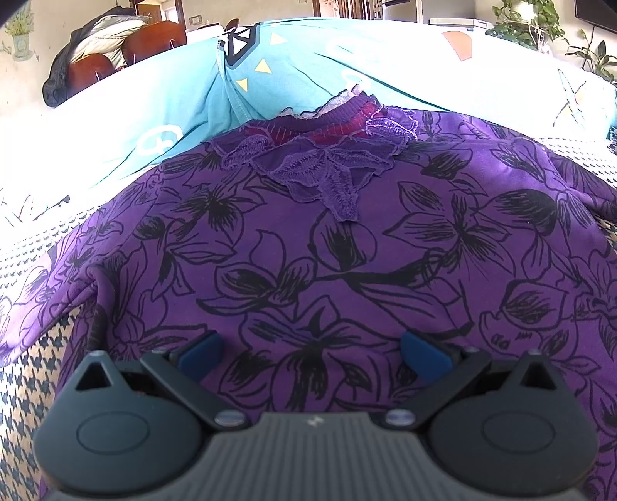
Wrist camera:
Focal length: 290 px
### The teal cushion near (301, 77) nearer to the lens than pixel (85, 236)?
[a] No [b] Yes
a

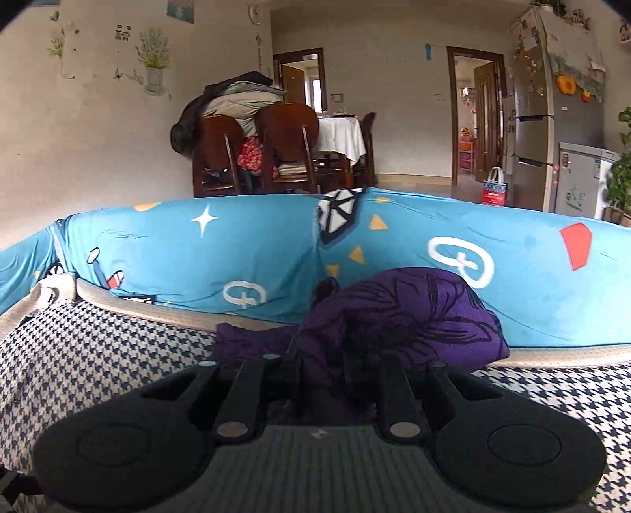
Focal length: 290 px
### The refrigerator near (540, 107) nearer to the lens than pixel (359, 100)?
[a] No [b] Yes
b

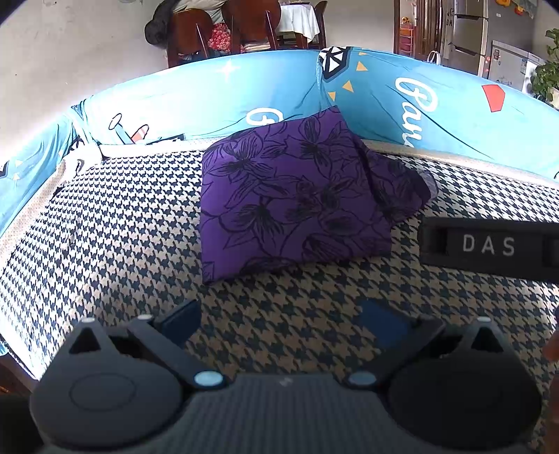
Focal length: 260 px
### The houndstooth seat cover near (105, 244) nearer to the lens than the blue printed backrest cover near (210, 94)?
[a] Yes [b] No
a

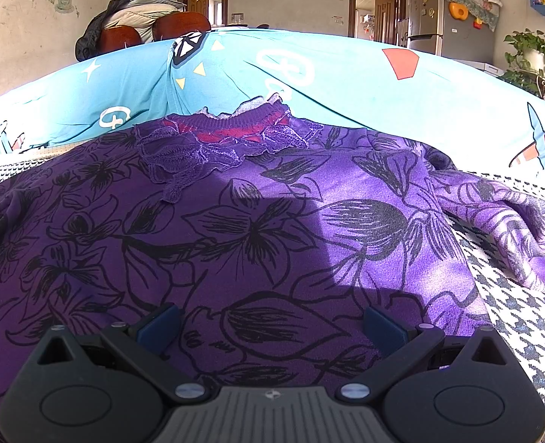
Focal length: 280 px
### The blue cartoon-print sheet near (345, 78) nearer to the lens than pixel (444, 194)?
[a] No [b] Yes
a

